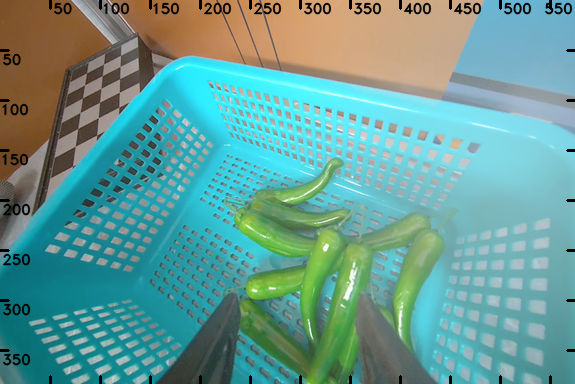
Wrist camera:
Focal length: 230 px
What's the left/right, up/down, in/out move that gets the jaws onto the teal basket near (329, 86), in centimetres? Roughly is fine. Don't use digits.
Right: three centimetres, up: seven centimetres, forward: thirteen centimetres.
